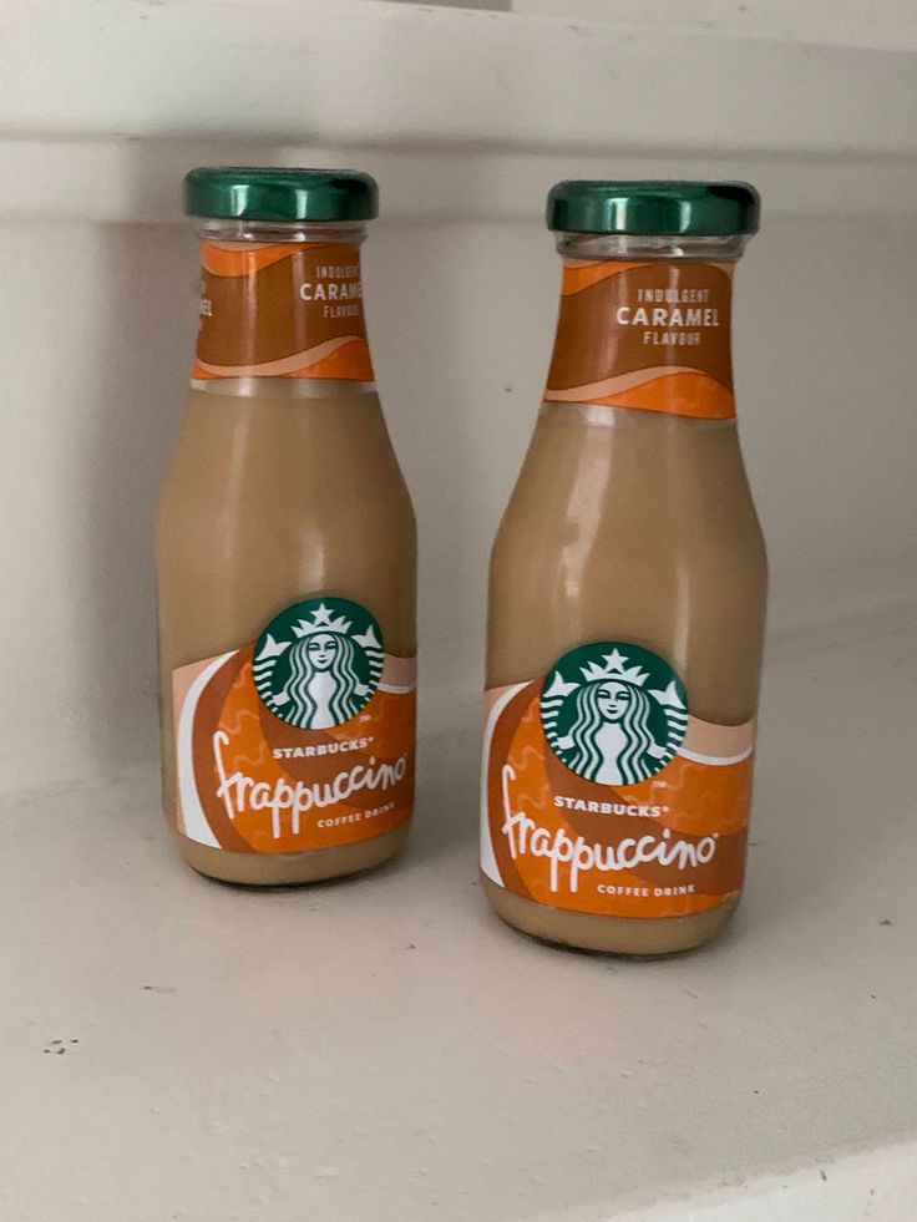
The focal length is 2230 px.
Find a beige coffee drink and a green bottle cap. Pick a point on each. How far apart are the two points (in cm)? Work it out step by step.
Beige coffee drink: pixel (631, 593), depth ≈ 49.4 cm
Green bottle cap: pixel (654, 208), depth ≈ 47.0 cm
Difference across the image ≈ 8.1 cm
Depth difference = 49.4 - 47.0 = 2.4 cm
Total distance = sqrt(difference across the image^2 + depth difference^2) = sqrt(8.1^2 + 2.4^2) = 8.4 cm
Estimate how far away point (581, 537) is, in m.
0.50
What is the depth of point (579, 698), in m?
0.50
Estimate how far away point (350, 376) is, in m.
0.53
